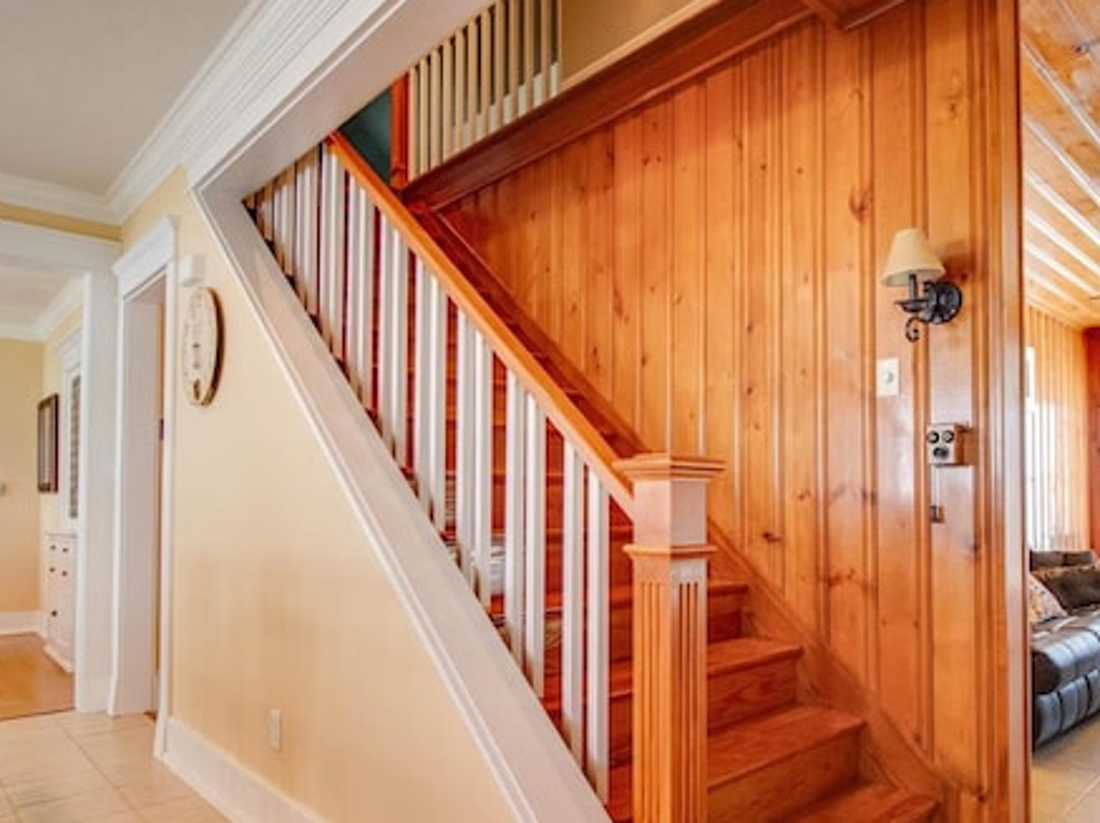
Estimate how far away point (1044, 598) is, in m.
4.195
